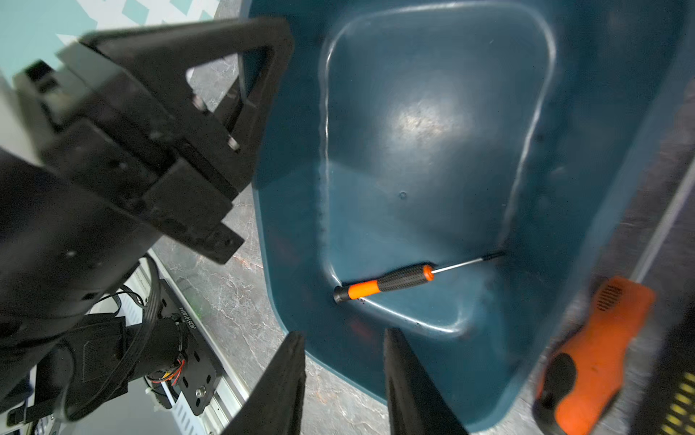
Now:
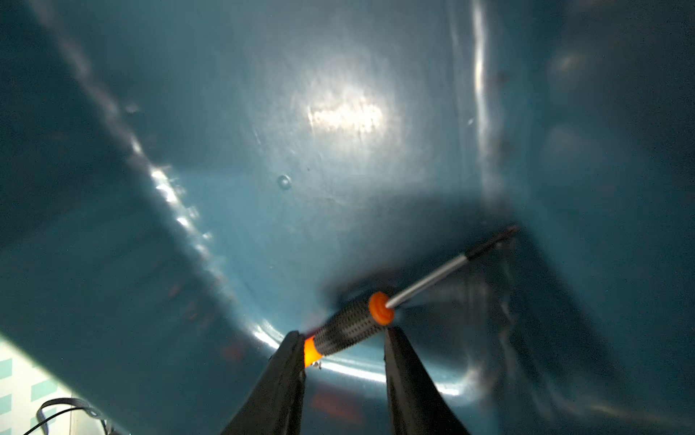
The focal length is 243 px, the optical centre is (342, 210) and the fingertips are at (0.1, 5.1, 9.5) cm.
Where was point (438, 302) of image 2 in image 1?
[453, 282]
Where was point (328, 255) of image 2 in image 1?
[403, 241]
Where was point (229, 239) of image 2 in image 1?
[346, 210]
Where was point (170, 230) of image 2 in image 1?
[315, 193]
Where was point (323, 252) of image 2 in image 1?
[401, 238]
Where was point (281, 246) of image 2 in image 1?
[379, 225]
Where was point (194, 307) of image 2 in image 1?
[309, 242]
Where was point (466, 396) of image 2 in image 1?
[450, 334]
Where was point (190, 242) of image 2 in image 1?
[321, 203]
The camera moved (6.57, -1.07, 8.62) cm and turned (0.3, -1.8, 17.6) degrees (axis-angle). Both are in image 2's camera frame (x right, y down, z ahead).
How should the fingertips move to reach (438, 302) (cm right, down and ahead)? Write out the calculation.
In image 1: (453, 282)
Lens distortion: small
Corrected for the turn = (453, 282) rotated by (-0.3, 1.8, -17.6) degrees = (480, 246)
Disparity in y = 246 − 302 = -56 px
Pixels from centre = 246 − 210 = 36 px
Depth = (focal length × move down − pixels from centre × move ahead) / disparity = (243 × (-1.07) − 36 × 8.62) / (-56) = (-260.01 − 310.32) / (-56) = -570.33 / (-56) = 10.2 cm
Right of the camera ≈ 4.1 cm
Down from the camera ≈ 3.6 cm
From the fingertips = (right, down, depth) − fingertips = (4.1, 3.6, 10.2) − (0.1, 5.1, 9.5) = (4.0, -1.5, 0.7) cm
Is that point where the fingertips would close? maybe
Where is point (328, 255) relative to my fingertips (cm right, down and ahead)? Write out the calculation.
In image 1: (403, 241)
Lens distortion: small
Corrected for the turn = (403, 241) rotated by (-0.3, 1.8, -17.6) degrees = (418, 221)
Disparity in x = 418 − 328 = 90 px
Pixels from centre = 418 − 342 = 76 px
Depth = (focal length × move right − pixels from centre × move ahead) / disparity = (243 × 6.57 − 76 × 8.62) / 90 = (1596.51 − 655.12) / 90 = 941.39 / 90 = 10.5 cm
Right of the camera = (x − centre x) × depth / focal length = (328 − 342) × 10.5 / 243 = -0.6 cm
Down from the camera = (y − centre y) × depth / focal length = (255 − 210) × 10.5 / 243 = 1.9 cm
From the fingertips = (right, down, depth) − fingertips = (-0.6, 1.9, 10.5) − (0.1, 5.1, 9.5) = (-0.7, -3.2, 1.0) cm
Is that point where the fingertips would close? no
